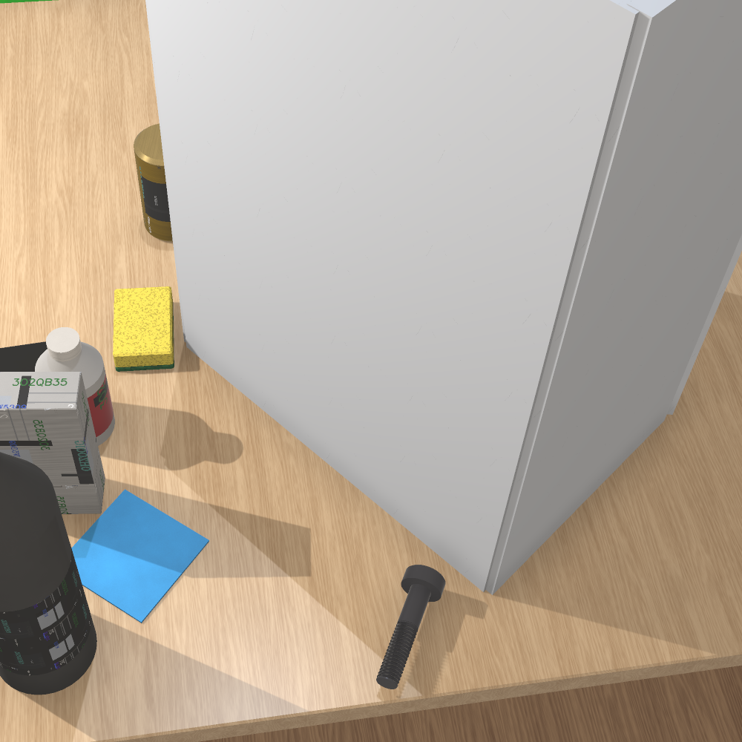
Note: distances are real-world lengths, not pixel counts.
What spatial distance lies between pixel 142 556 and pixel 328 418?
21.2 centimetres

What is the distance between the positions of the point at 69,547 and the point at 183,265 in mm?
333

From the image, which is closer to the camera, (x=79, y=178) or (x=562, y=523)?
(x=562, y=523)

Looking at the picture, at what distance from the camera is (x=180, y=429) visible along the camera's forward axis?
1.204 meters

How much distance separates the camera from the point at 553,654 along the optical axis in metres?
1.076

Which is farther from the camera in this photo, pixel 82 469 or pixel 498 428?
pixel 82 469

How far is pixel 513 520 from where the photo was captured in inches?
39.61

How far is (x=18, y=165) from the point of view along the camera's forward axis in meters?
1.423

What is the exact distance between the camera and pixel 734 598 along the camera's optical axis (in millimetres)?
1119

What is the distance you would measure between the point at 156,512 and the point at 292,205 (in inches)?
13.87

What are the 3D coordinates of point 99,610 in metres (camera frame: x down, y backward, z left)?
(0.213, -1.080, 0.242)

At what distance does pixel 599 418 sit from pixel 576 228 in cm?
32.0

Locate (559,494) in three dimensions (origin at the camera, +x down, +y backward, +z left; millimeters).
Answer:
(110, -1076, -167)

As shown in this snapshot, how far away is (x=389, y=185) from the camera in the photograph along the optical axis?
85.0 cm

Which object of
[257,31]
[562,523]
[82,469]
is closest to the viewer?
[257,31]

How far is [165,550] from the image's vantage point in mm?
1117

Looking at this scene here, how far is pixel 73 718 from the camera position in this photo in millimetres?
1018

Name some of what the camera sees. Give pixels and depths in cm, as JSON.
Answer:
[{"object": "bolt", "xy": [409, 620], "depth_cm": 105.8}, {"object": "sponge", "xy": [143, 329], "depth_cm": 124.5}]
